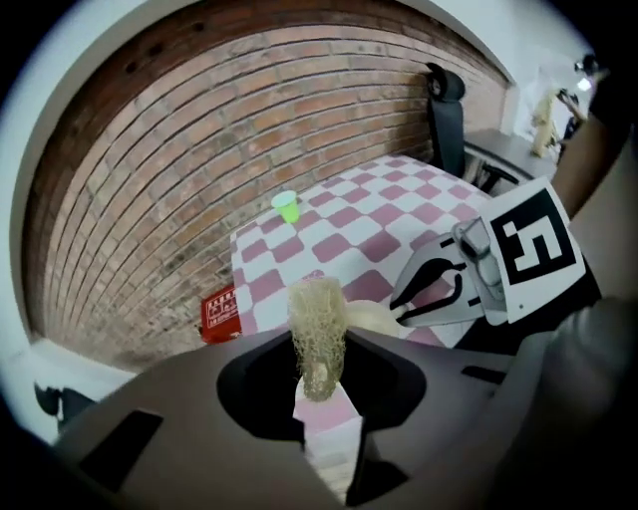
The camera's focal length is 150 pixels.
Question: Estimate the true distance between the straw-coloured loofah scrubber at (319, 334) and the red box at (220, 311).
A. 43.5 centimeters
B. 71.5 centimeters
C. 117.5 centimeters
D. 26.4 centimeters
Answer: B

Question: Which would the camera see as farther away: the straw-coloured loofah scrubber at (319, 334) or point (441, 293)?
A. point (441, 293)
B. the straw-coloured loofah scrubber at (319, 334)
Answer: A

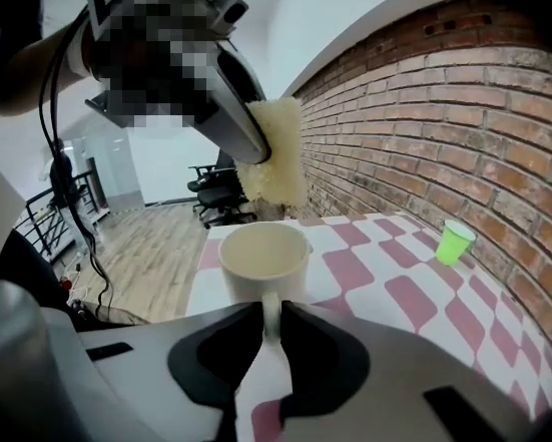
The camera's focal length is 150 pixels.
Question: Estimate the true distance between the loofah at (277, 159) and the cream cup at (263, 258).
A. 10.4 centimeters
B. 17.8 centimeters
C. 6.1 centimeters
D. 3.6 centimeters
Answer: A

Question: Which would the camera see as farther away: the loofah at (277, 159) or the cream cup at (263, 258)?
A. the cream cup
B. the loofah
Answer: A

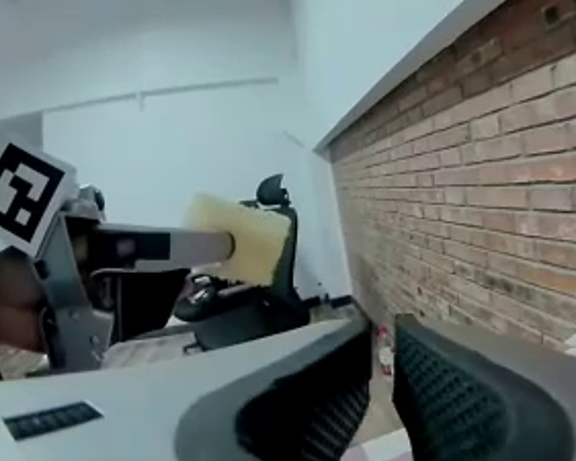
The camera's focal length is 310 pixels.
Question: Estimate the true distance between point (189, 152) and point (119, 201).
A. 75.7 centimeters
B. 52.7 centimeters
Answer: A

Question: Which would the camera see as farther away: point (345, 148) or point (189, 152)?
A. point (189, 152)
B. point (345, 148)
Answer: A

